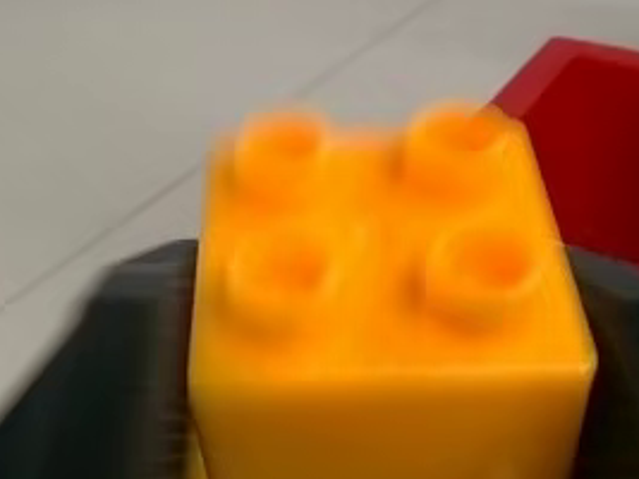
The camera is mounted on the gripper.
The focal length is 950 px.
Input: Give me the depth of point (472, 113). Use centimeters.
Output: It's roughly 9.3 centimeters from the lens.
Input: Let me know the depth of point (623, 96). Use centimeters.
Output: About 26.7 centimeters from the camera.
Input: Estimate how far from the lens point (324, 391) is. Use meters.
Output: It's 0.076 meters away.
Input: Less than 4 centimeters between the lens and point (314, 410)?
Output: no
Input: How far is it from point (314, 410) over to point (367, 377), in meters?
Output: roughly 0.006 meters
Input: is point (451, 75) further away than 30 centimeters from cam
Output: yes
